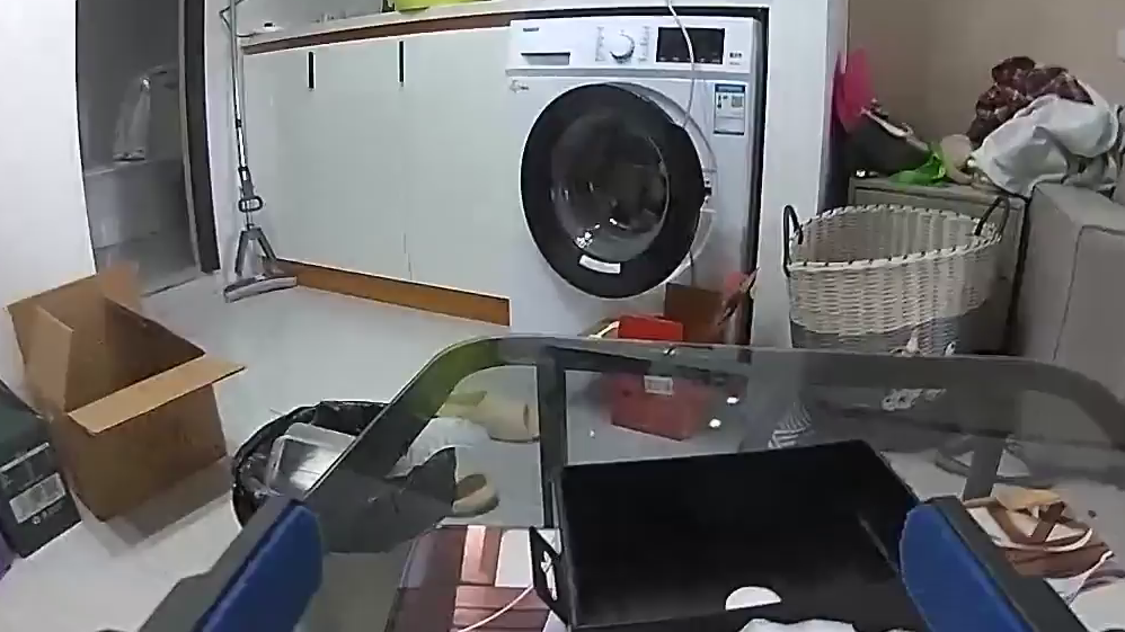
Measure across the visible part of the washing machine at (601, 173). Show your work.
True span ≈ 57.5 cm
Endpoints: (512, 174), (759, 172)
Span in the image = √((759 − 512)² + (174 − 172)²) = 247 px
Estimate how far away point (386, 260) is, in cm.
203.4
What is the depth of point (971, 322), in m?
1.246
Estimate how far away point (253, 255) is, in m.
2.177
